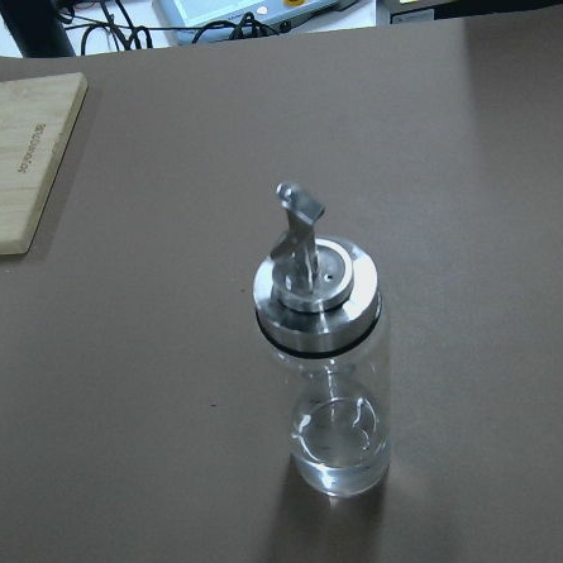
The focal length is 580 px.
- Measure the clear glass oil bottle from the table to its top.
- 0.204 m
